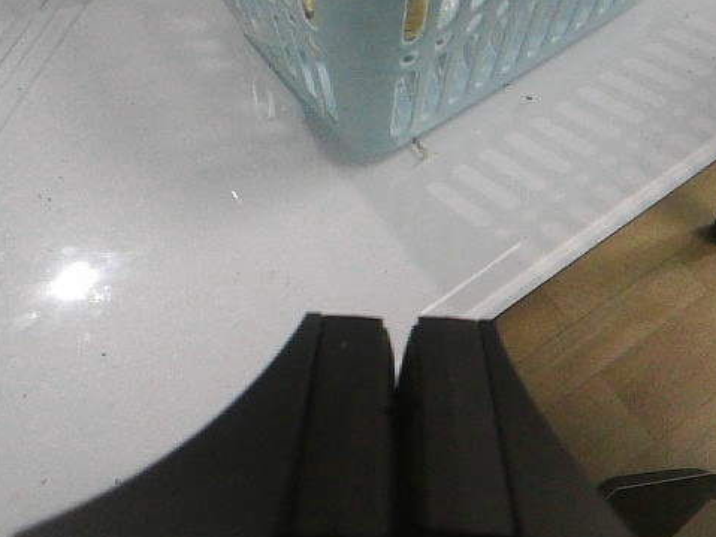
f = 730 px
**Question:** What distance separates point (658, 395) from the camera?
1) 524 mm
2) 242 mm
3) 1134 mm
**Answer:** 3)

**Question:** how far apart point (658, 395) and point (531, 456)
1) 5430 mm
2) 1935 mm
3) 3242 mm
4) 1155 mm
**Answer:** 4)

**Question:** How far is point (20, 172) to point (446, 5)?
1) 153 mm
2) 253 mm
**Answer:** 2)

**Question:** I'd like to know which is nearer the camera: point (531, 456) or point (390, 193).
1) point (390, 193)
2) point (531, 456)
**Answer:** 2)

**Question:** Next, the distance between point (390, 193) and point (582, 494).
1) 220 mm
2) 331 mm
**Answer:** 2)

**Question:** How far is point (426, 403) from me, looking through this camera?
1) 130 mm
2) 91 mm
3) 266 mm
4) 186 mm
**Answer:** 2)

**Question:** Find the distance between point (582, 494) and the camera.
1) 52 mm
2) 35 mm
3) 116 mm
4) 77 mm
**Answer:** 4)

